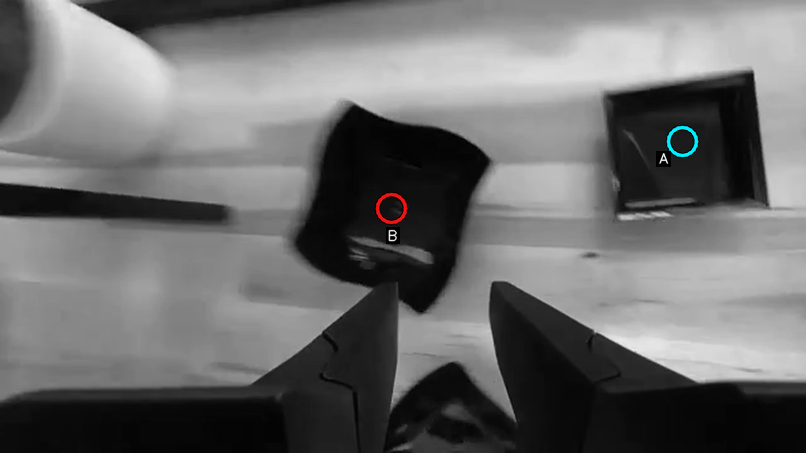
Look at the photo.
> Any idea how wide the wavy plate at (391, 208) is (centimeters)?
~9.3cm
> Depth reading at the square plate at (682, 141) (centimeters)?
~19.3cm
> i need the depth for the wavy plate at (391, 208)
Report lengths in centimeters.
~23.7cm
